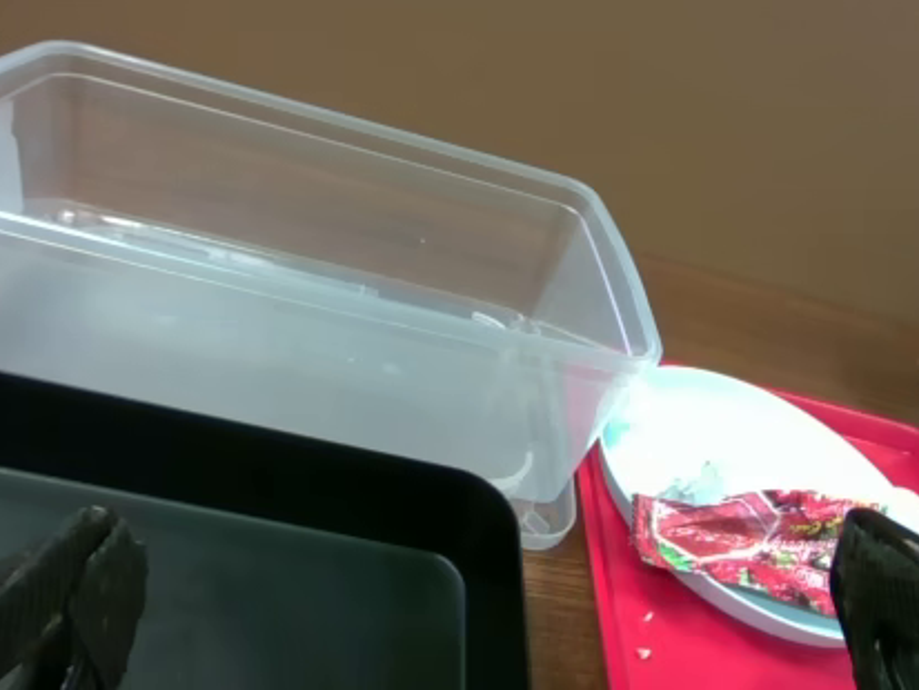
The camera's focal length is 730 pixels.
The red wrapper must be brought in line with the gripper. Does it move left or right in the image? left
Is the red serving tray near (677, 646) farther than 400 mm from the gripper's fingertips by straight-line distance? no
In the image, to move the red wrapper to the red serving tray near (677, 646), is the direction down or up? down
